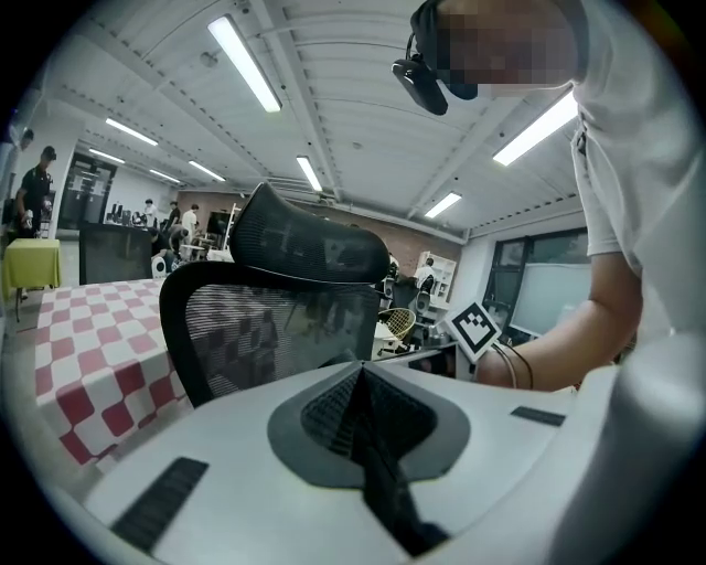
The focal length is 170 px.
1. The point at column 398, row 278 vs the point at column 396, row 211: is the first one nearer the camera?
A. No
B. Yes
B
2. Next: the point at column 425, row 185 or the point at column 444, row 163, which is closer to the camera?
A. the point at column 444, row 163
B. the point at column 425, row 185
A
3. How far from the camera would you say the point at column 269, row 198 is?
A. 0.7 feet
B. 1.4 feet
A
4. Compare the point at column 279, row 152 with the point at column 325, row 142: which one is closer to the camera?
A. the point at column 325, row 142
B. the point at column 279, row 152
A
5. Find the distance between the point at column 325, row 142 and the point at column 269, row 198.
A. 16.9 feet
B. 9.5 feet
B
6. How far off is the point at column 398, row 278 from the point at column 425, row 185?
A. 6.9 feet
B. 11.8 feet
C. 34.2 feet
D. 20.1 feet
A
